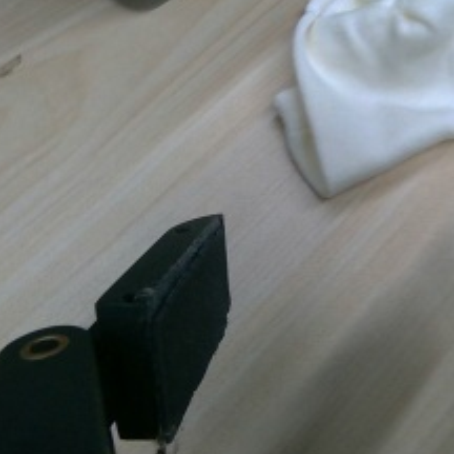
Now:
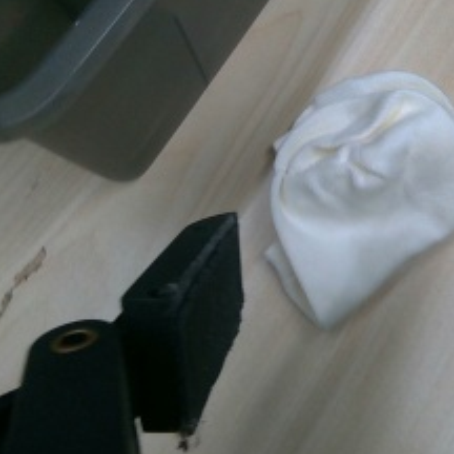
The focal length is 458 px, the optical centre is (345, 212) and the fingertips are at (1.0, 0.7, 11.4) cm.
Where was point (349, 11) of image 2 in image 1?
out of view
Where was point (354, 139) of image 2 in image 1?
out of view
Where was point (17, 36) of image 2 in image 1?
out of view
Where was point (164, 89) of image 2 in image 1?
out of view
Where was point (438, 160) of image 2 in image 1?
out of view
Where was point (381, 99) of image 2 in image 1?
out of view
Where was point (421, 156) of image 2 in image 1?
out of view
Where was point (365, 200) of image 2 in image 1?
[403, 61]
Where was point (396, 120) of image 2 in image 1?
out of view
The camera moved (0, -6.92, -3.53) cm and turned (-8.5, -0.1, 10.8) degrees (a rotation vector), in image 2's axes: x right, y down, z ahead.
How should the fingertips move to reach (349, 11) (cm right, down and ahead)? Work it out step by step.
Match in image 1: out of view, so can't triangulate
Depth by eye ~ 20.9 cm
Right of the camera = (x - centre x) * depth / focal length = (349 - 345) * 20.9 / 458 = 0.2 cm
Down from the camera = (y - centre y) * depth / focal length = (11 - 212) * 20.9 / 458 = -9.2 cm
From the fingertips = (right, down, depth) - fingertips = (0.2, -9.2, 20.9) - (1.0, 0.7, 11.4) = (-0.8, -9.9, 9.5) cm
Would the fingertips close on that exact spot? no
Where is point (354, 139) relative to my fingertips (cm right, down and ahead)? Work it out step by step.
Match in image 1: out of view, so can't triangulate
Depth by eye ~ 17.3 cm
Right of the camera = (x - centre x) * depth / focal length = (354 - 345) * 17.3 / 458 = 0.3 cm
Down from the camera = (y - centre y) * depth / focal length = (139 - 212) * 17.3 / 458 = -2.8 cm
From the fingertips = (right, down, depth) - fingertips = (0.3, -2.8, 17.3) - (1.0, 0.7, 11.4) = (-0.7, -3.5, 5.9) cm
Would the fingertips close on that exact spot? no
